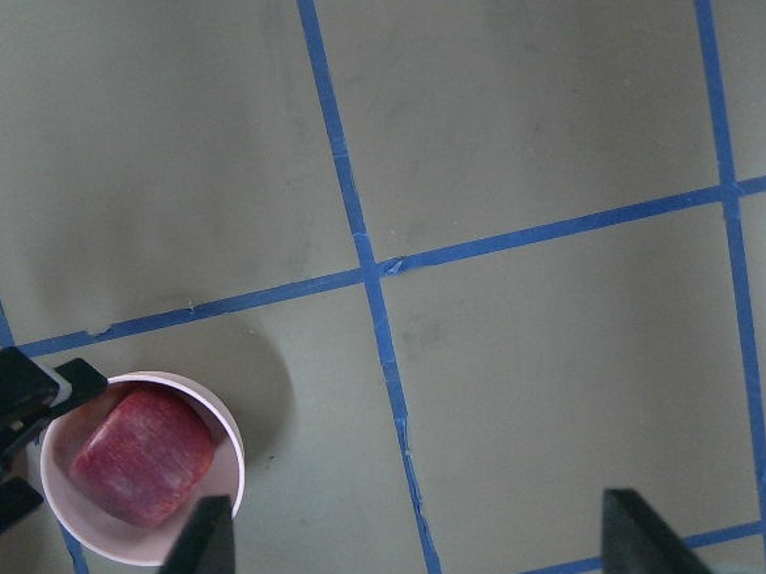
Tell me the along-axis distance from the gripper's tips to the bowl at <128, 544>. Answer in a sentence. Only counting the approach direction, the bowl at <128, 544> is forward of the fingertip plane by 194 millimeters.
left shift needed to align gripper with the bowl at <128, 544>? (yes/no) yes
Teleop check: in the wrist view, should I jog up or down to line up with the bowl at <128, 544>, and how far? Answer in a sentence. Looking through the wrist camera, the vertical separation between the gripper's forward line and the bowl at <128, 544> is 119 millimeters down.
